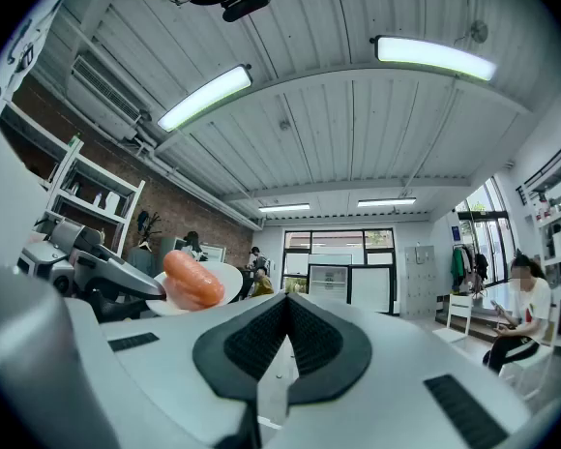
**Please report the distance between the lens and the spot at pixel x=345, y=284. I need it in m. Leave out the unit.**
1.34

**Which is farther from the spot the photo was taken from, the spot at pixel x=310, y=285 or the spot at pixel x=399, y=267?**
spot at pixel x=399, y=267

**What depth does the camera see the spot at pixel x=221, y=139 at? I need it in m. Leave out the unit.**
2.00

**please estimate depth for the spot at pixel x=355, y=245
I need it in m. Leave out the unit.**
4.12

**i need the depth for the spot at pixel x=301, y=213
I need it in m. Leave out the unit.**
4.39

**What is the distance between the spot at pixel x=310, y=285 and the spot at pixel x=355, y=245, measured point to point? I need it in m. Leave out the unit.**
3.34

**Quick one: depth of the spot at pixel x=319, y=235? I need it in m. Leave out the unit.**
4.65

